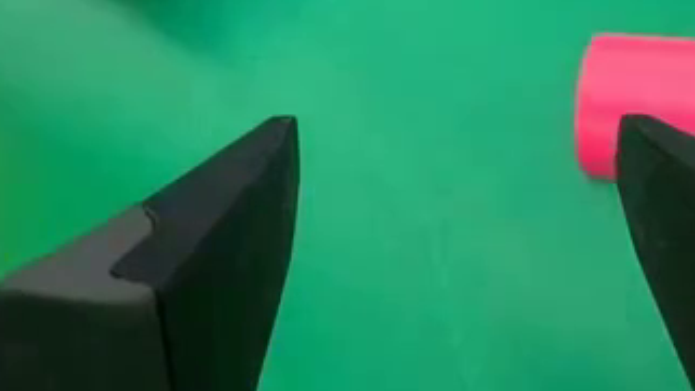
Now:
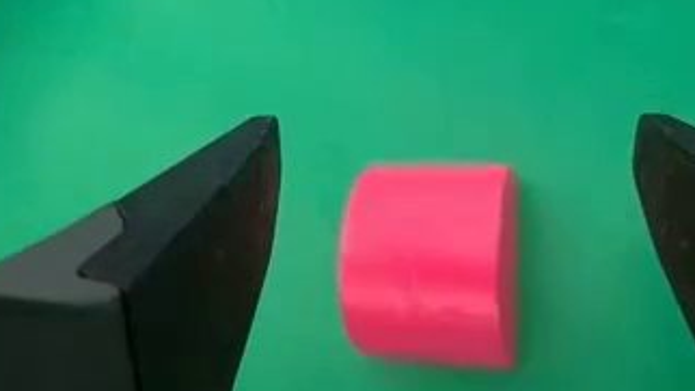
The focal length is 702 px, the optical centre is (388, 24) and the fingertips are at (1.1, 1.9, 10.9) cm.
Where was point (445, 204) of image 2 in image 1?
[664, 65]
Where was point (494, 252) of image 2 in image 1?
out of view
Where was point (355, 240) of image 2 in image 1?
[587, 87]
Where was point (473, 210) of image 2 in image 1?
[686, 73]
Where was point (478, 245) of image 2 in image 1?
[690, 96]
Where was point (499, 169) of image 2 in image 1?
out of view
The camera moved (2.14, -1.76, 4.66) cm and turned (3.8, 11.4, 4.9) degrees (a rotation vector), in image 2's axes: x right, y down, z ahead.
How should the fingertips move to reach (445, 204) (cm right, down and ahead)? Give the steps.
Match in image 1: (664, 65)
Lens distortion: small
Without the rotation = (664, 65) rotated by (-3.8, -11.4, -4.9) degrees = (518, 92)
Parallax in y = 92 − 204 = -112 px
Pixels from centre = 92 − 24 = 68 px
Depth = (focal length × move down − pixels from centre × move ahead) ÷ parallax = (702 × (-1.76) − 68 × 4.66) ÷ (-112) = (-1235.52 − 316.88) ÷ (-112) = -1552.4 ÷ (-112) = 13.9 cm
Right of the camera = (x − centre x) × depth ÷ focal length = (445 − 388) × 13.9 ÷ 702 = 1.1 cm
Down from the camera = (y − centre y) × depth ÷ focal length = (204 − 24) × 13.9 ÷ 702 = 3.6 cm
Offset = (right, down, depth) − fingertips = (1.1, 3.6, 13.9) − (1.1, 1.9, 10.9) = (0.0, 1.7, 3.0) cm
Is that point where the fingertips would close? no
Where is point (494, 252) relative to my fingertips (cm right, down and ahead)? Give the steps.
Match in image 1: out of view, so can't triangulate
Estimated depth ≈ 12.5 cm
Right of the camera = (x − centre x) × depth ÷ focal length = (494 − 388) × 12.5 ÷ 702 = 1.9 cm
Down from the camera = (y − centre y) × depth ÷ focal length = (252 − 24) × 12.5 ÷ 702 = 4.1 cm
Offset = (right, down, depth) − fingertips = (1.9, 4.1, 12.5) − (1.1, 1.9, 10.9) = (0.8, 2.2, 1.6) cm
Is that point where the fingertips would close? no
